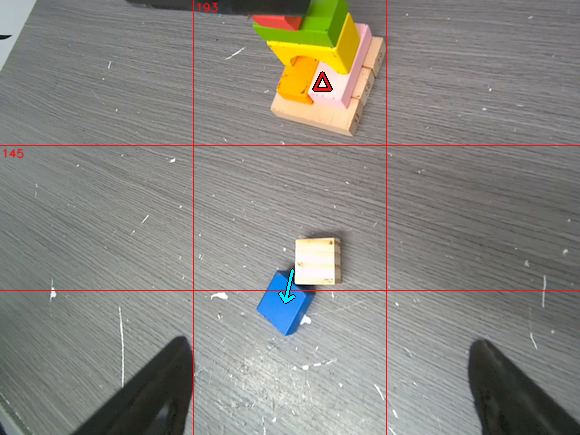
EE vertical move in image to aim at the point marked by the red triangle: up
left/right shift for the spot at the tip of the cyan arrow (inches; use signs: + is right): -1
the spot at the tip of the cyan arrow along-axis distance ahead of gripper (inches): 4
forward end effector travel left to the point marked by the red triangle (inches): 7
